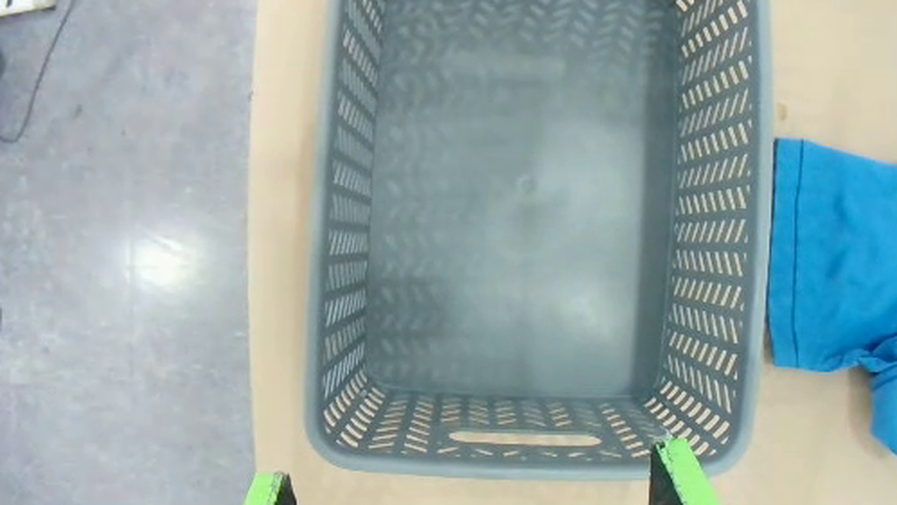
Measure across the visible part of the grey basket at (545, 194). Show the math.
Real size: about 22.0 cm
Edges: (318, 164), (769, 189)
Apparent size = sqrt((769 - 318)^2 + (189 - 164)^2) = 452 px
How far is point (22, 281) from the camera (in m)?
1.26
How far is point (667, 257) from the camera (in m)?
0.42
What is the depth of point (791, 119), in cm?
42.7
